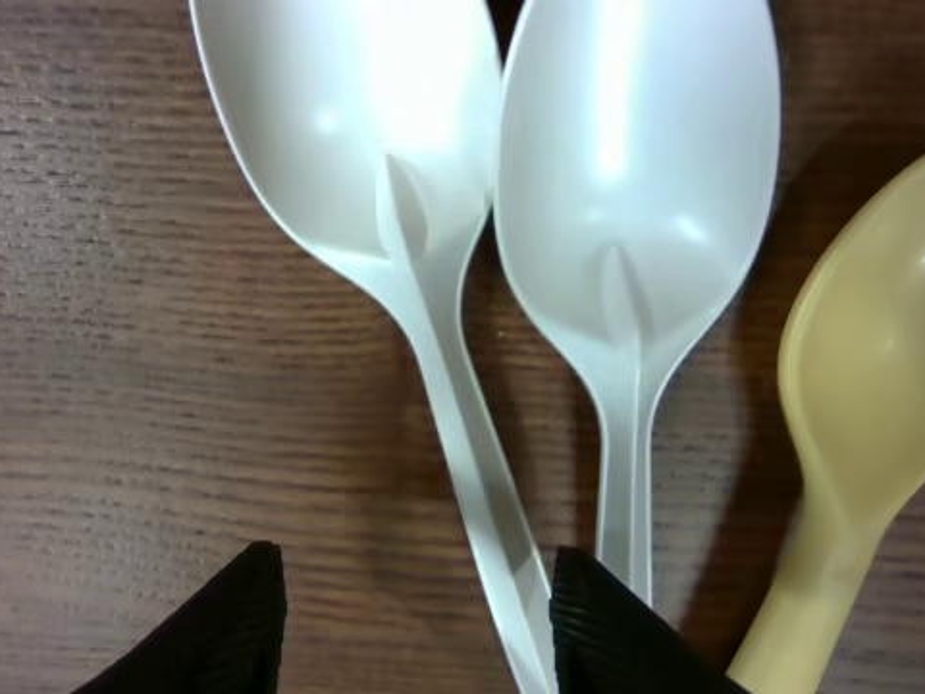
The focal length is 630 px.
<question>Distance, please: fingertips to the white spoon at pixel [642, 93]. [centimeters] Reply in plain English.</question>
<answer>About 7.5 cm from the white spoon at pixel [642, 93].</answer>
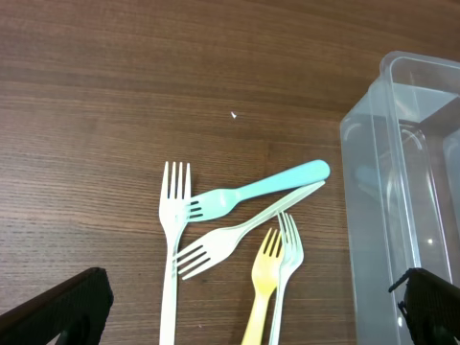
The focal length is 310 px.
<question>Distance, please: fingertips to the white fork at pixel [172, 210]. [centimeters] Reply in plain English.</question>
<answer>About 19.2 cm from the white fork at pixel [172, 210].</answer>
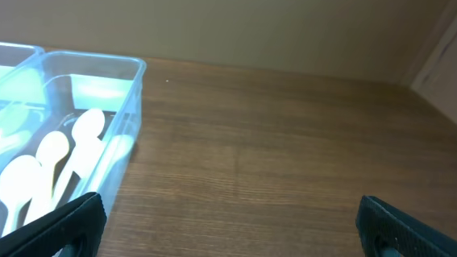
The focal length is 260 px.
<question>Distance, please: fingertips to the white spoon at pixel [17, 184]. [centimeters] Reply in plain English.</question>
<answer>About 29.1 cm from the white spoon at pixel [17, 184].</answer>
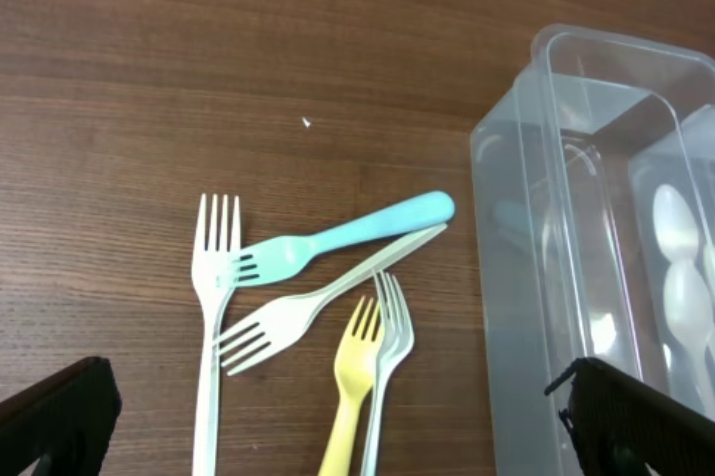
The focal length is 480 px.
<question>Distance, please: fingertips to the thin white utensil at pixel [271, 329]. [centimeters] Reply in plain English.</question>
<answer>About 18.1 cm from the thin white utensil at pixel [271, 329].</answer>
